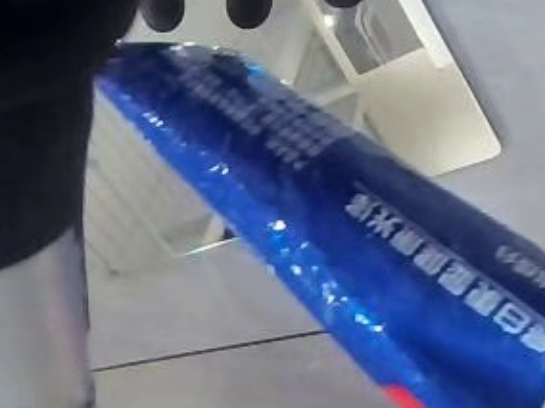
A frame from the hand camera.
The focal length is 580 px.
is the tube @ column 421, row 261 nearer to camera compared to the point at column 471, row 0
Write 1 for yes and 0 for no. 1
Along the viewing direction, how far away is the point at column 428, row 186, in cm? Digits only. 13.3
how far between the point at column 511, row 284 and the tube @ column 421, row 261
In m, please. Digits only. 0.016
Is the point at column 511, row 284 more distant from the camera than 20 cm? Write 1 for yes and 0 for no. 0
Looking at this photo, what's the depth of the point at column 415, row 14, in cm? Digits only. 52.6
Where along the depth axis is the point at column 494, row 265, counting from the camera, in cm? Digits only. 12.1
